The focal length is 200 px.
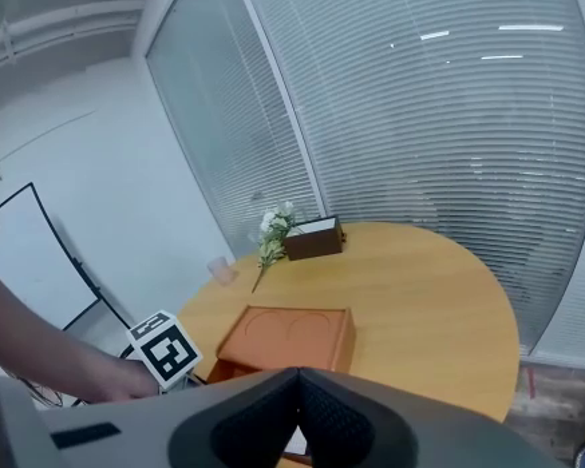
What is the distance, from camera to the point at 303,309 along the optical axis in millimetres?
390

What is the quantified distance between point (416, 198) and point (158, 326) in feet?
2.860

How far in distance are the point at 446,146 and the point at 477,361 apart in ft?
2.172

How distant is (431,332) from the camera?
0.310m

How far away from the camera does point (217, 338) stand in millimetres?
499

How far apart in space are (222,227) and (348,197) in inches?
47.53

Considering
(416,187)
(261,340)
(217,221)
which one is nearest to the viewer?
(261,340)

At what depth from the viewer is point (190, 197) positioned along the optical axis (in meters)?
1.657

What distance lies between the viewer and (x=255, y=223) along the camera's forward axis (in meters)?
1.434

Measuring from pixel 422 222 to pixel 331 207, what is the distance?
0.427 meters

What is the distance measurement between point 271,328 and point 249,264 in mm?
518

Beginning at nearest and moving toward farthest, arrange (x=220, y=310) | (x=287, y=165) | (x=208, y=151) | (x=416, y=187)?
(x=220, y=310)
(x=416, y=187)
(x=287, y=165)
(x=208, y=151)

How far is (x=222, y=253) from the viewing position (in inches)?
72.73

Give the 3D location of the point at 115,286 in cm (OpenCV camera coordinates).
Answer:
(-142.6, 35.8, 130.7)

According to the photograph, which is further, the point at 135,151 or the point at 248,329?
the point at 135,151

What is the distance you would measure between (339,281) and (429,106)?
651 mm

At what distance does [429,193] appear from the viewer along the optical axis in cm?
68.5

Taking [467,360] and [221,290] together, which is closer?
[467,360]

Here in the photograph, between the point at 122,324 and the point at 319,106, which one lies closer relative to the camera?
the point at 319,106

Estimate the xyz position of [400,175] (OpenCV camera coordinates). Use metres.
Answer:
(0.412, -0.237, 0.728)

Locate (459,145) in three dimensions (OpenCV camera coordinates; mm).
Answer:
(543, -322, 546)

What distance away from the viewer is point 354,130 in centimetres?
76.1

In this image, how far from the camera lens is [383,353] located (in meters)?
0.311
